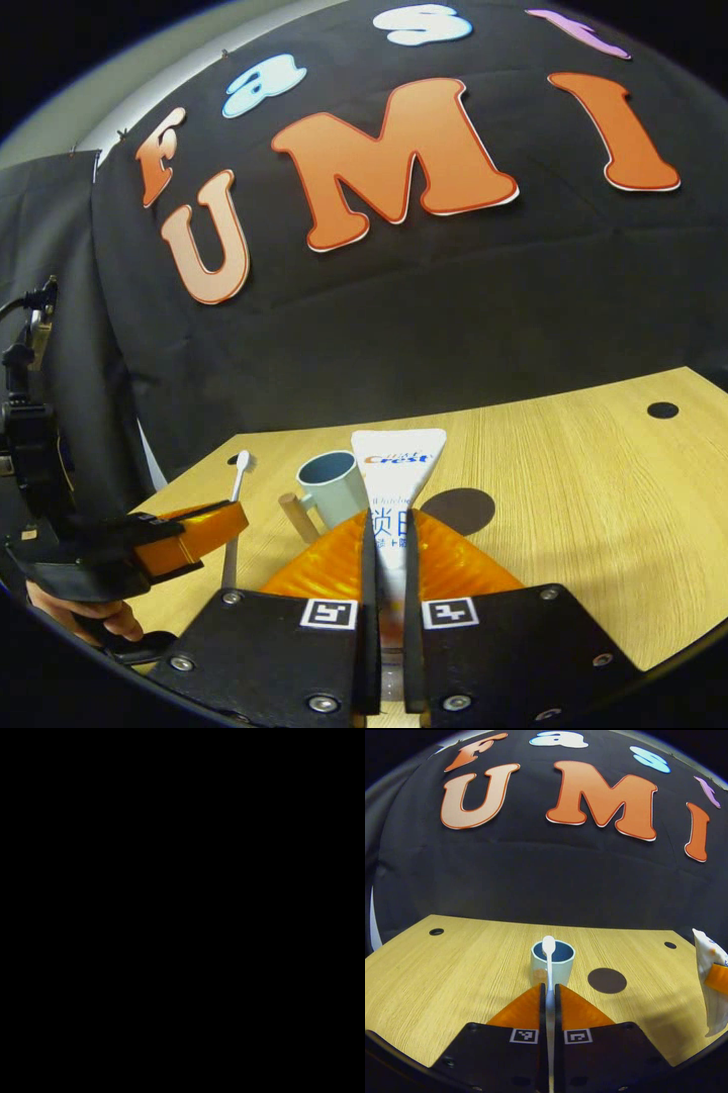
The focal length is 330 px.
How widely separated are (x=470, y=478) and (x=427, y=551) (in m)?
0.30

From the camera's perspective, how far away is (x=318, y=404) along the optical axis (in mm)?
694

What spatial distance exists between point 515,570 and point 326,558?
8.69 inches

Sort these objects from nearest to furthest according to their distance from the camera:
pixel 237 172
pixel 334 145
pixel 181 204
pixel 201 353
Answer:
1. pixel 334 145
2. pixel 237 172
3. pixel 181 204
4. pixel 201 353

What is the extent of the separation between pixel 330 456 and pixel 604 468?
12.91 inches

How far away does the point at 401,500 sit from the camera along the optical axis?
0.14 metres

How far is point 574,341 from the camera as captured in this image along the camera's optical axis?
45.2 centimetres

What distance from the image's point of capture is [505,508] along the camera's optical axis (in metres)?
0.29

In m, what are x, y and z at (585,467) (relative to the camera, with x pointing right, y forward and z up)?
(0.261, 0.299, -0.139)

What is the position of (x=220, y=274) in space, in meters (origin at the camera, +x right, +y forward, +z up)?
(-0.318, 0.643, 0.225)

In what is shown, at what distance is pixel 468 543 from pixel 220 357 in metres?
0.76

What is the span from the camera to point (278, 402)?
2.416 feet

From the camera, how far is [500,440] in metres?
0.43

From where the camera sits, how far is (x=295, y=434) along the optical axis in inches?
27.37

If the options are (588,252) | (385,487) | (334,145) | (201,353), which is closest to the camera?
(385,487)

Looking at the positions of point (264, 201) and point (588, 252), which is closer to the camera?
point (588, 252)

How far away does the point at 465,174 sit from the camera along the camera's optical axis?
389mm

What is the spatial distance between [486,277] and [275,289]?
1.291 ft

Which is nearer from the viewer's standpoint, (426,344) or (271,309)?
(426,344)

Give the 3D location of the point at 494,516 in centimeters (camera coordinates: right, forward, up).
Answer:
(13.6, 28.5, -18.3)

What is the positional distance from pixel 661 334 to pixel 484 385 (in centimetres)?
35.6

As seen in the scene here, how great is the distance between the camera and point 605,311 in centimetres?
40.8
